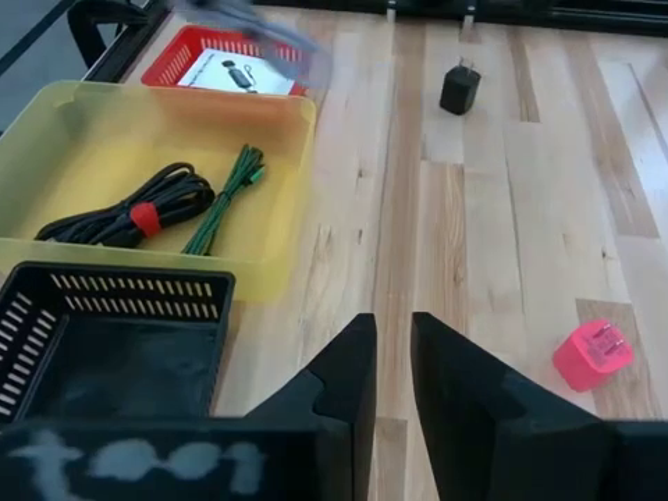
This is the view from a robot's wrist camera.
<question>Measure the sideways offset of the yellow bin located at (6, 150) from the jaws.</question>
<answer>Left by 30.1 centimetres.</answer>
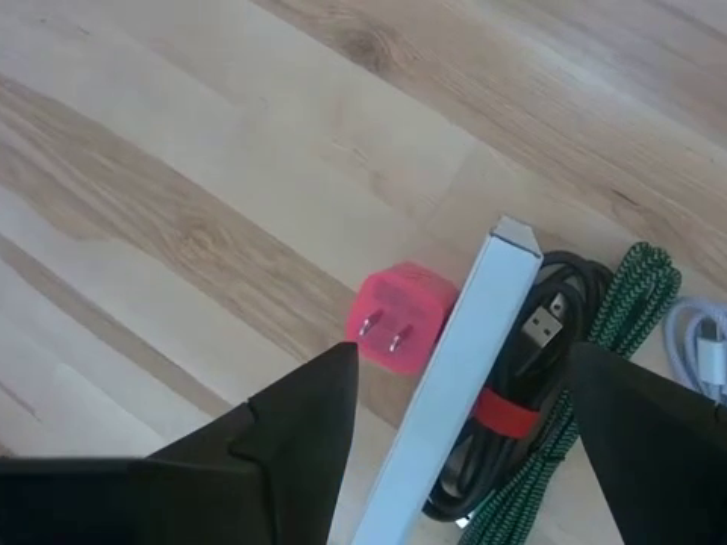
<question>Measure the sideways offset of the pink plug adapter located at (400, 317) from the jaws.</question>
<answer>Left by 1.7 centimetres.</answer>
